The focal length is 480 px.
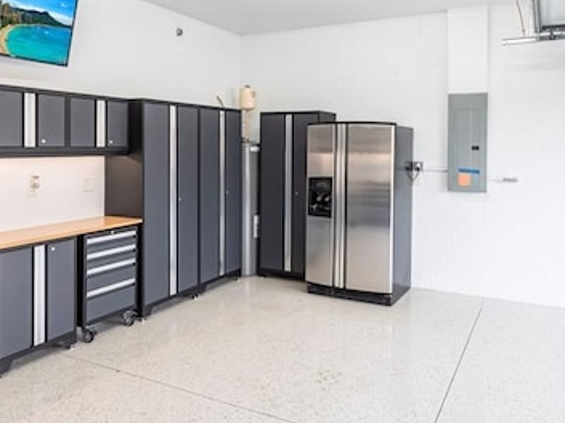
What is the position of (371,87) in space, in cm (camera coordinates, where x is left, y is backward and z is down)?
(-106, -549, -148)

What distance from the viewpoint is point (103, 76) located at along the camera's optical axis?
460 centimetres

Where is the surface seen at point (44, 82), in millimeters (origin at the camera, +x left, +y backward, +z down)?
(2020, -4118, -1114)

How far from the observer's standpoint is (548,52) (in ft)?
14.6

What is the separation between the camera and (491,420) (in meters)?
2.84

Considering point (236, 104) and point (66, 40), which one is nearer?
point (66, 40)

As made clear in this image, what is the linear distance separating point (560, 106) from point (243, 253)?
3834mm

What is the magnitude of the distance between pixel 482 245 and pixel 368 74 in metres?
2.33

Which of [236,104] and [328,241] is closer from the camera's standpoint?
[328,241]

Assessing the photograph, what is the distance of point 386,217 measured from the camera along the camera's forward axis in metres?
4.83

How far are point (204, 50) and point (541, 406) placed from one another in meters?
4.95

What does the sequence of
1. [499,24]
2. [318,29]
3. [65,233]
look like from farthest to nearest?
[318,29] > [499,24] > [65,233]

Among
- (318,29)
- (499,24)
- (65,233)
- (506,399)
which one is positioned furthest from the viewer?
(318,29)

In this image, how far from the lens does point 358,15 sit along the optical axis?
520cm

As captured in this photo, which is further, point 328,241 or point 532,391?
point 328,241

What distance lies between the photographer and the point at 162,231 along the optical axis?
185 inches

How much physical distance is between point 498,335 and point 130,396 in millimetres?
2890

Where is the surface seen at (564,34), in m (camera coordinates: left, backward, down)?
(-2.47, -3.90, -1.55)

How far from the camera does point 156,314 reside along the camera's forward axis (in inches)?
185

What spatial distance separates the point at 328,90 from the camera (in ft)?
19.0

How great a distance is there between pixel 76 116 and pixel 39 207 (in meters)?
0.86

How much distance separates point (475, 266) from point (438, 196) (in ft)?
2.75

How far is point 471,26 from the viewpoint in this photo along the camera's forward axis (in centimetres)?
475
